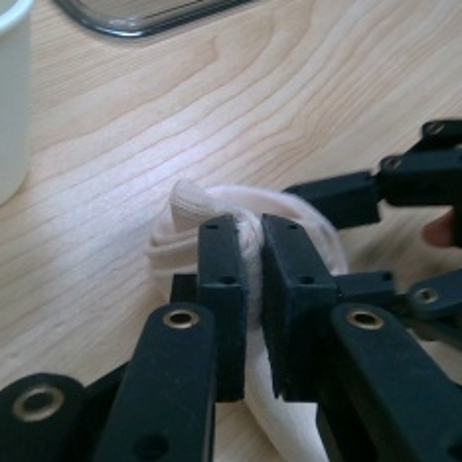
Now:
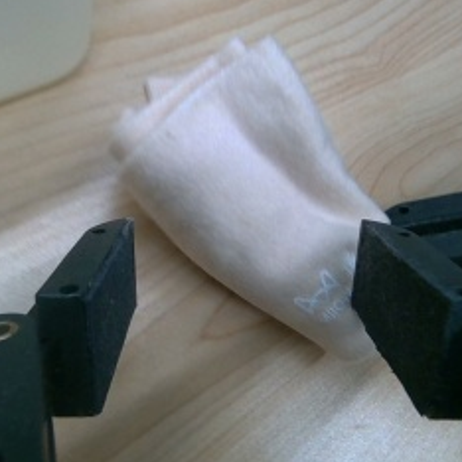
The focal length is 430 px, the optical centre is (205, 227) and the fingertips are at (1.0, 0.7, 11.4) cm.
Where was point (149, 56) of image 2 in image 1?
[89, 159]
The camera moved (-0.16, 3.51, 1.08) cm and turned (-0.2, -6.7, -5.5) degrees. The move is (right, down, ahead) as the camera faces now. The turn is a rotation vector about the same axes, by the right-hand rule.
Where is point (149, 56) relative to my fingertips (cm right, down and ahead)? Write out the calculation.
In image 1: (89, 159)
Lens distortion: small
Corrected for the turn = (89, 159) rotated by (0.2, 6.7, 5.5) degrees = (148, 151)
Disparity in y = 151 − 56 = 95 px
Pixels from centre = 151 − 227 = -76 px
Depth = (focal length × move down − pixels from centre × move ahead) / disparity = (430 × 3.51 − (-76) × 1.08) / 95 = (1509.3 − (-82.08)) / 95 = 1591.38 / 95 = 16.8 cm
Right of the camera = (x − centre x) × depth / focal length = (149 − 205) × 16.8 / 430 = -2.2 cm
Down from the camera = (y − centre y) × depth / focal length = (56 − 227) × 16.8 / 430 = -6.7 cm
From the fingertips = (right, down, depth) − fingertips = (-2.2, -6.7, 16.8) − (1.0, 0.7, 11.4) = (-3.2, -7.4, 5.4) cm
Between the fingers? no
